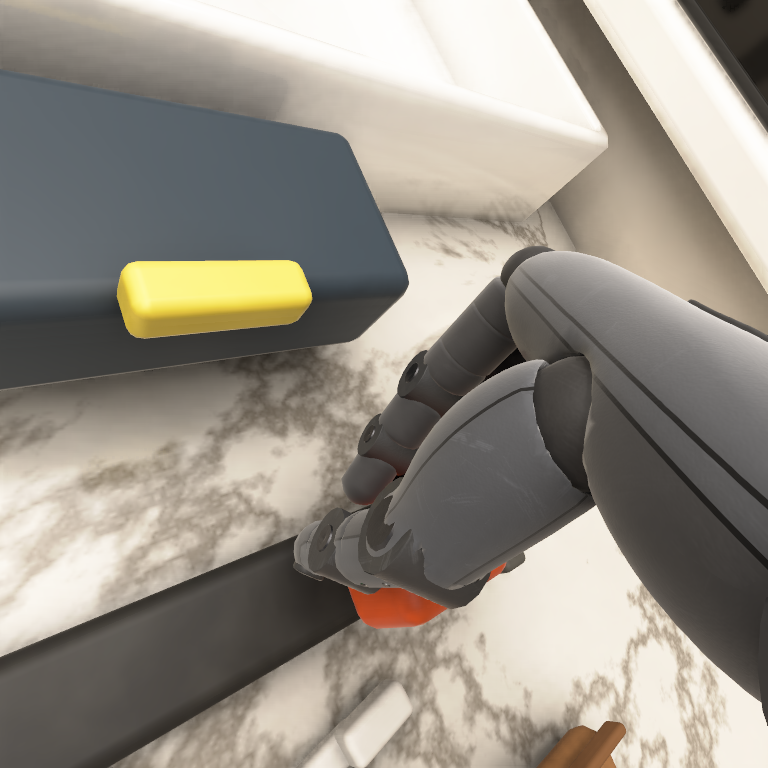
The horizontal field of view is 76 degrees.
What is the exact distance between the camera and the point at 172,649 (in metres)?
0.154

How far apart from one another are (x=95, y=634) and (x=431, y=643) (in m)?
0.139

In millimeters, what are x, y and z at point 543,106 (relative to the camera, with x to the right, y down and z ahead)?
(128, -222, 394)

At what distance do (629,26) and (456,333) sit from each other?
0.341 metres

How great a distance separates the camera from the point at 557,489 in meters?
0.083

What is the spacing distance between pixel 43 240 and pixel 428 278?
9.41 inches

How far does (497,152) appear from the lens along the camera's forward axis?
0.317 meters

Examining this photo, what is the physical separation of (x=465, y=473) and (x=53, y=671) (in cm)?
13.3

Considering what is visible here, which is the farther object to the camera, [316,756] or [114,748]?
[316,756]

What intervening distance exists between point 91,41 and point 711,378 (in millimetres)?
207

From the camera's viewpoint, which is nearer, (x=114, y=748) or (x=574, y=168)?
(x=114, y=748)

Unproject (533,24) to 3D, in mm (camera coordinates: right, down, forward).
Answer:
(119, -286, 390)

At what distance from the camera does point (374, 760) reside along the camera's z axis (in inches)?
7.46

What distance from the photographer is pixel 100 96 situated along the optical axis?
0.486 feet

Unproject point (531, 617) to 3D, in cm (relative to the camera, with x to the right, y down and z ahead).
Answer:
(7.8, 12.3, 25.9)

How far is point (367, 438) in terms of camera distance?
0.162 metres

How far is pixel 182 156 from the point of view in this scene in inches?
6.13

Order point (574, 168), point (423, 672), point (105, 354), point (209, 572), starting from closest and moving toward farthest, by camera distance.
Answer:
point (105, 354), point (209, 572), point (423, 672), point (574, 168)

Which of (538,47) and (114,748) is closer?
(114,748)

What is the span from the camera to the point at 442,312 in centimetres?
32.2

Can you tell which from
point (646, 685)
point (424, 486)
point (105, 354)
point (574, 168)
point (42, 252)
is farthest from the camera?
point (574, 168)

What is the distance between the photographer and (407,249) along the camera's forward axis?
12.95 inches

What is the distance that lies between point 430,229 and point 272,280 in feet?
0.786
